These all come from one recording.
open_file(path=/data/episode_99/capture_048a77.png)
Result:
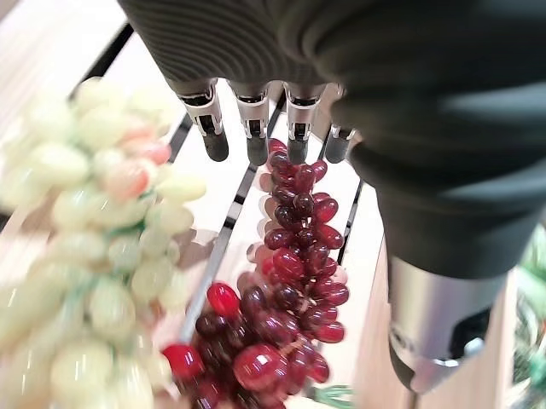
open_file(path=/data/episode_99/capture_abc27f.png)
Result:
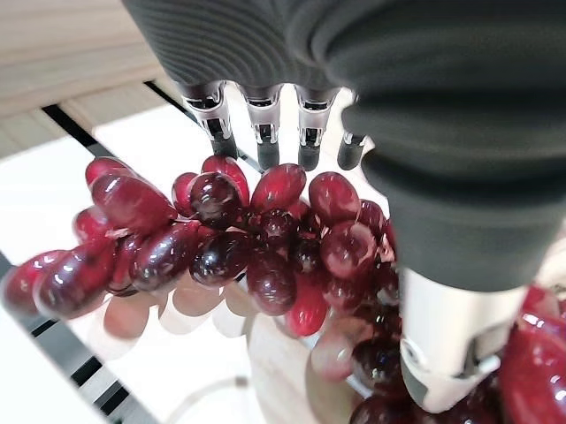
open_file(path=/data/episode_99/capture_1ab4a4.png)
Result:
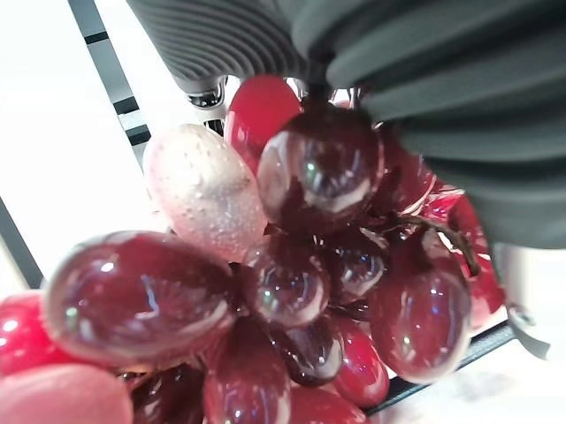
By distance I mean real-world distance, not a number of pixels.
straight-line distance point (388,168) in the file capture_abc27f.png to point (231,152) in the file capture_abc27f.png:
117 millimeters.
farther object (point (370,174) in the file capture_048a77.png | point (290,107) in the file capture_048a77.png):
Point (290,107) in the file capture_048a77.png.
